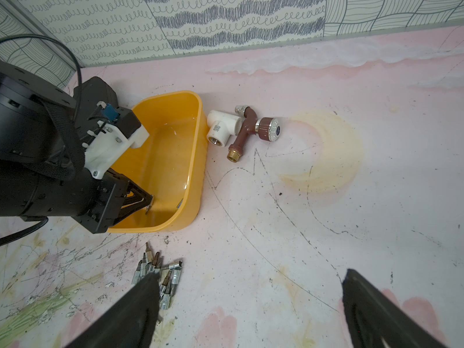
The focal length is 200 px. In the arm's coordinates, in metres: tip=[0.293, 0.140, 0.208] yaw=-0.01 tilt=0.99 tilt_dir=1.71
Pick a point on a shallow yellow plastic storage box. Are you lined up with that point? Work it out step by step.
Shallow yellow plastic storage box: pixel (195, 181)
Spot straight below the gripper: (281, 286)
Error right in the image: about -0.118 m
Error up in the image: about 0.131 m
Image right, in the arm's axes = (cos(yaw), sin(yaw)) = (cos(-0.01), sin(-0.01)) = (1.000, -0.010)
Image up, in the arm's axes = (-sin(yaw), cos(yaw)) = (0.010, 1.000)
Move = error right * image right + error up * image up = -0.118 * (1.000, -0.010) + 0.131 * (0.010, 1.000) = (-0.117, 0.132) m
New position = tip + move = (0.293, 0.140) + (-0.117, 0.132) = (0.176, 0.272) m
Distance to move = sqrt((-0.117)^2 + 0.132^2) = 0.176 m
Lined up (within 0.02 m)? 0.176 >= 0.02, so no
